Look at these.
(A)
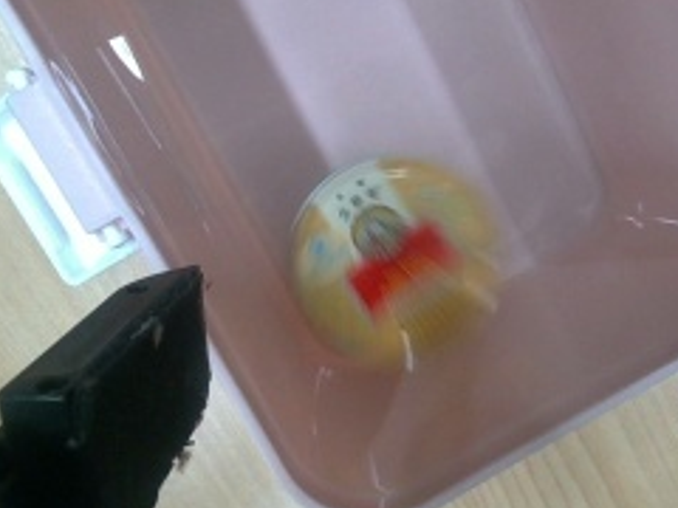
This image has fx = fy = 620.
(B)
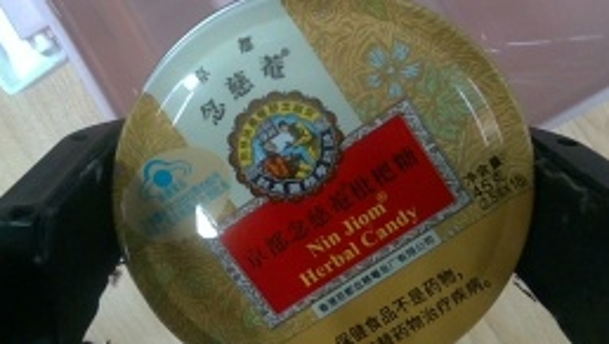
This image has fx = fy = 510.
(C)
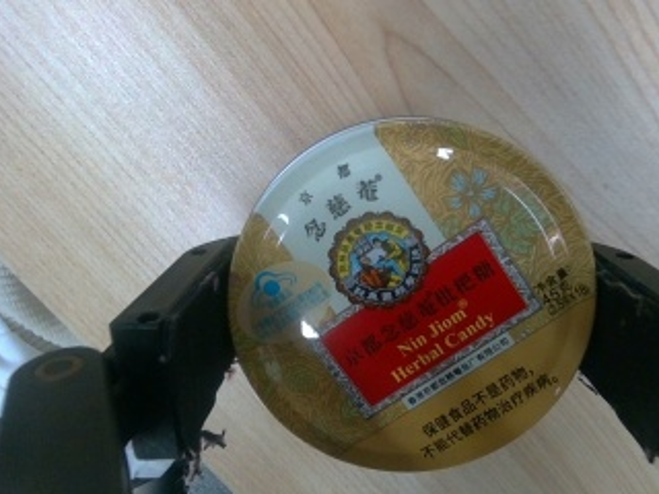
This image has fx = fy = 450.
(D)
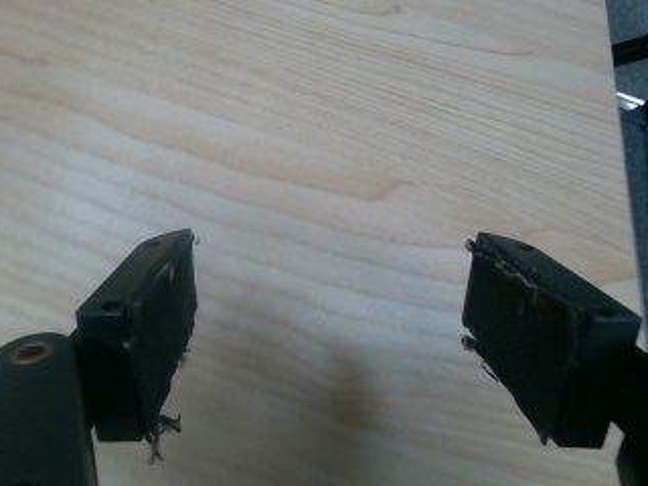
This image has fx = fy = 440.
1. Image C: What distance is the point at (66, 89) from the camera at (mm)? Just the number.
126
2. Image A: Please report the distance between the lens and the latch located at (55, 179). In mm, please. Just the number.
132
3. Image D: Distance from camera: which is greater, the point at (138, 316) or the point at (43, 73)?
point at (43, 73)
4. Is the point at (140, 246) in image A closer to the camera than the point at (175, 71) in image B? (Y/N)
N
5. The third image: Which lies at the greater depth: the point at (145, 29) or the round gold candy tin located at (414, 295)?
point at (145, 29)
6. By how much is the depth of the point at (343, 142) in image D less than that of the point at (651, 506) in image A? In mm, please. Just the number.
115
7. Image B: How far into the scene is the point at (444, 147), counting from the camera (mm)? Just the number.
81
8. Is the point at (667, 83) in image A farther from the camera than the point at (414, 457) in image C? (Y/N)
Y
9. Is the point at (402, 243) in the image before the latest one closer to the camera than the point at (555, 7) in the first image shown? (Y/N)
Y
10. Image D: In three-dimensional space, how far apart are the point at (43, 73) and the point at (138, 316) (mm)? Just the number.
128
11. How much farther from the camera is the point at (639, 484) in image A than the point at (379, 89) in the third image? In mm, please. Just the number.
157
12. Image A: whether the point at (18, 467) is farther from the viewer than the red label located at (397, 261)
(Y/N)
N
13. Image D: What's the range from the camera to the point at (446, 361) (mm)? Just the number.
135
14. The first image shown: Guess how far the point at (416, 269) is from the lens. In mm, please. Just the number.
237
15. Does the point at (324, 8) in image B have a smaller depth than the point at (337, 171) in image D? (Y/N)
Y
